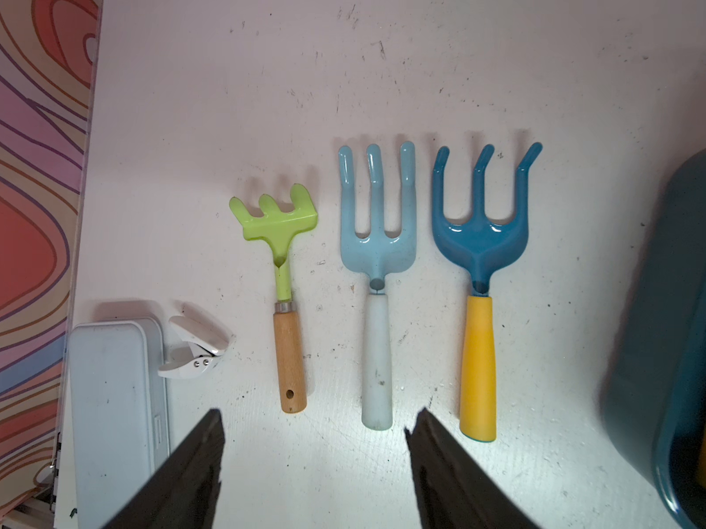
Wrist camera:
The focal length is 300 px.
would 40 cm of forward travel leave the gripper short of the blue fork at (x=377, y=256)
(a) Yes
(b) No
b
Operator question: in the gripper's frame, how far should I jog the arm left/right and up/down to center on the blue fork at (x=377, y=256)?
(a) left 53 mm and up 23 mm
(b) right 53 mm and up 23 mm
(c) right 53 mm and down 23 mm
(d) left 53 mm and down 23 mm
c
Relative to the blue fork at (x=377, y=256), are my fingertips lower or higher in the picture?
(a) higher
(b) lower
b
